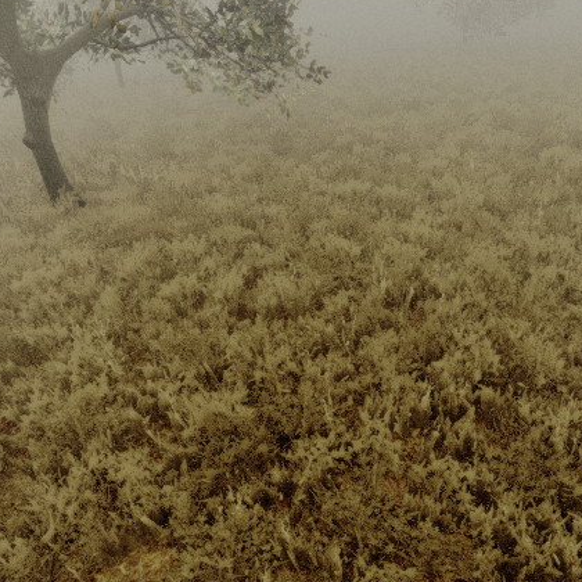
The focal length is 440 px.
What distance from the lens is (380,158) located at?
9693 millimetres

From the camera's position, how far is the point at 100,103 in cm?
2013

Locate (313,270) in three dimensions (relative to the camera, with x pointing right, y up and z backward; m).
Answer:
(0.34, 0.27, -6.11)

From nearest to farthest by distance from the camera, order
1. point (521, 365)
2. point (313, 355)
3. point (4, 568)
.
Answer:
point (4, 568)
point (521, 365)
point (313, 355)

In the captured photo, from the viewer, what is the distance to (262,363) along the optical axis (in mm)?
4131

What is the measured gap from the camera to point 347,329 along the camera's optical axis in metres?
5.13

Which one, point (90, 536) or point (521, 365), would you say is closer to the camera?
point (90, 536)

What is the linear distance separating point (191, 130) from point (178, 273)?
9.19 m

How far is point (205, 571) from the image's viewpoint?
2813 mm

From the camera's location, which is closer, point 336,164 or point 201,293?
point 201,293

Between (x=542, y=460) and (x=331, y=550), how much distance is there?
174 centimetres

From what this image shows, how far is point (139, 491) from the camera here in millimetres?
3413

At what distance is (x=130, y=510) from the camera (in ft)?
11.1

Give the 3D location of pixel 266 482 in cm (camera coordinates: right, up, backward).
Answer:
(-18, -153, -348)

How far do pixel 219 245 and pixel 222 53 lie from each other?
4.34 metres

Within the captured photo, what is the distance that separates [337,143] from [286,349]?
8.33 meters

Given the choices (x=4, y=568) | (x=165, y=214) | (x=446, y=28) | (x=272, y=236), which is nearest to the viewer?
(x=4, y=568)

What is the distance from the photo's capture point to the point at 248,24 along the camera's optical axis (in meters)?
8.57

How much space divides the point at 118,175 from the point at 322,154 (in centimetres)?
460

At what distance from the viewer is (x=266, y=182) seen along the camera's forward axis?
8844mm

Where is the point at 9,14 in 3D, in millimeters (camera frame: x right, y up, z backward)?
(-4391, 4333, -7745)

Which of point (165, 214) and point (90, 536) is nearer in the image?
point (90, 536)
